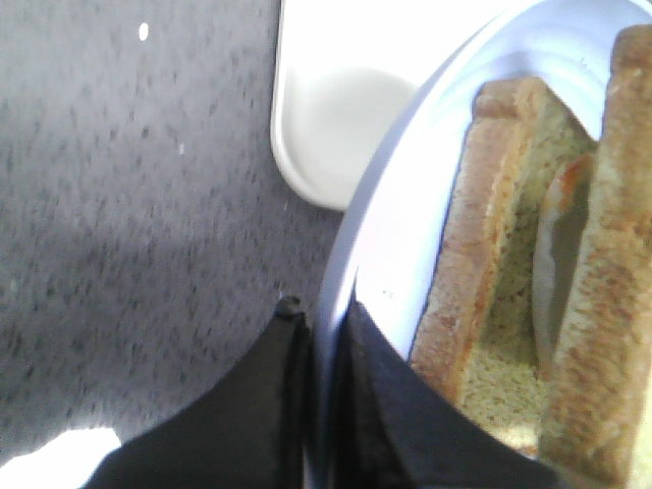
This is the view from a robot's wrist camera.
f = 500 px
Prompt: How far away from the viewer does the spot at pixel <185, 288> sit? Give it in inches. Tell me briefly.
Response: Maybe 8.5 inches.

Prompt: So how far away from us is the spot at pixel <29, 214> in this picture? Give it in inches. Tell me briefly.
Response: 7.3 inches from the camera.

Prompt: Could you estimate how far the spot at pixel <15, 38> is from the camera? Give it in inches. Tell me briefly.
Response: About 7.5 inches.

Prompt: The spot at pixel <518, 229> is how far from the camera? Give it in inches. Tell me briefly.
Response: The camera is 6.0 inches from the spot at pixel <518, 229>.

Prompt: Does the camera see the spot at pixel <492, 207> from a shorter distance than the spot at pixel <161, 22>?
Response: Yes.

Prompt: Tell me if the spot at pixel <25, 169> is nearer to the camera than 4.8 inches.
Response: No.

